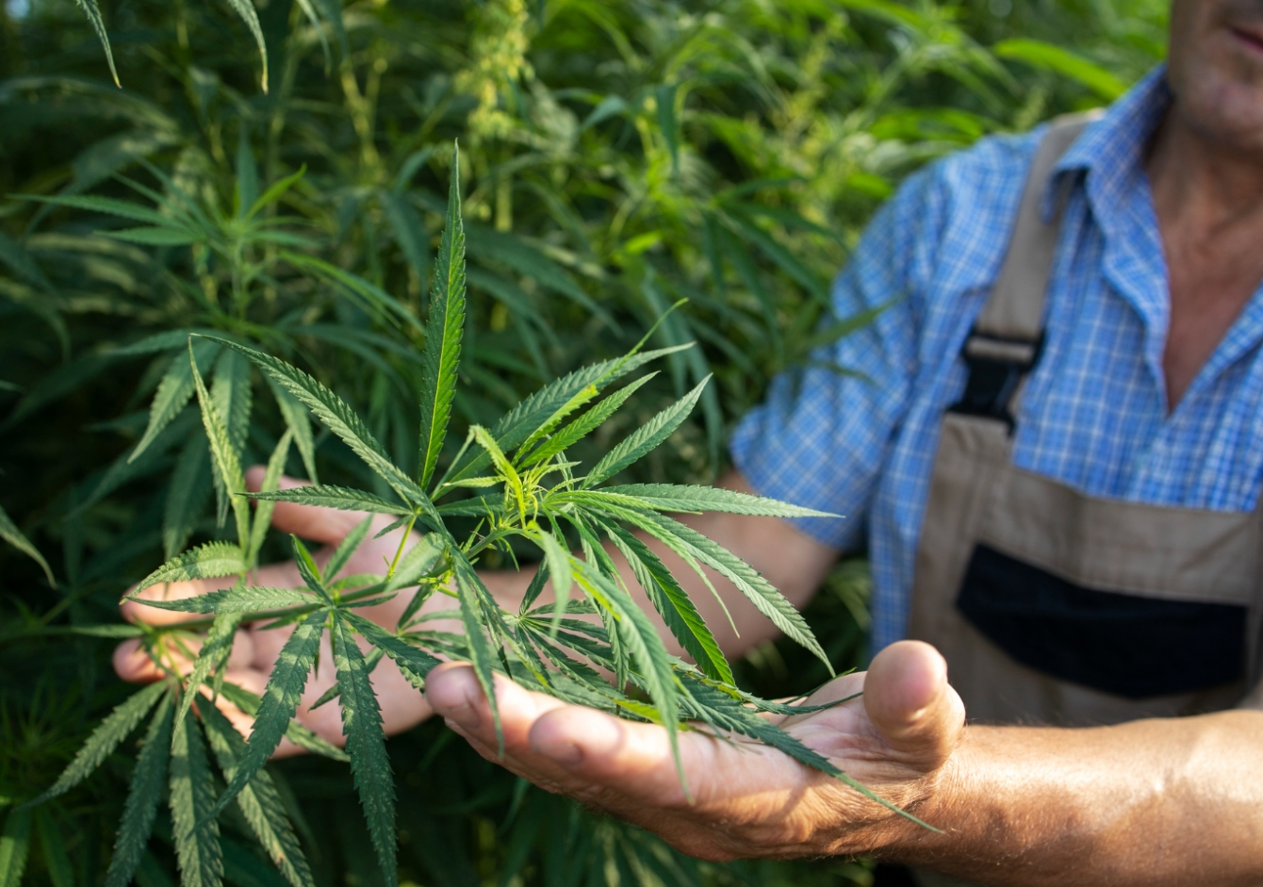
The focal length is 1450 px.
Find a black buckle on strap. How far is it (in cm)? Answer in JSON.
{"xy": [994, 374], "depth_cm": 88.4}
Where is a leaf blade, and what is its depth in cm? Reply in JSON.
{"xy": [442, 334], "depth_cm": 50.4}
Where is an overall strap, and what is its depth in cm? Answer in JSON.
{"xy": [1018, 289], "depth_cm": 88.8}
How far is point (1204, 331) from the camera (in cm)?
85.7
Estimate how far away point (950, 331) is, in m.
0.901
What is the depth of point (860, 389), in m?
0.920
